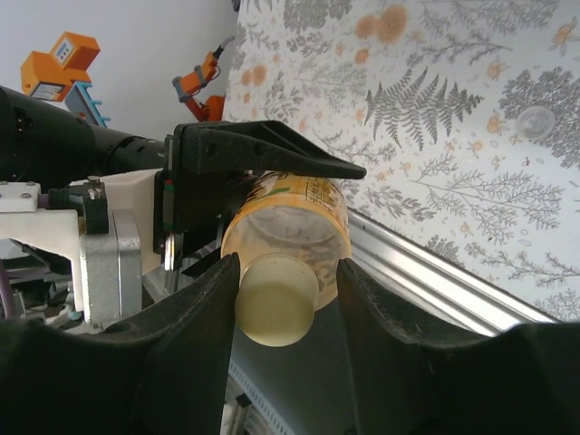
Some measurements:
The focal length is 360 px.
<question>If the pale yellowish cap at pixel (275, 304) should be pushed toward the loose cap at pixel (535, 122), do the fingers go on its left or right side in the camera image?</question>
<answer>Left.</answer>
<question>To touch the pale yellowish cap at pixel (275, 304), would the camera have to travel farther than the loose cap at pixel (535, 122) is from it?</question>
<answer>No.</answer>
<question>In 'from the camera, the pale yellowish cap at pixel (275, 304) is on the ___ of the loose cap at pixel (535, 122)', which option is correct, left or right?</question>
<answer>Left.</answer>
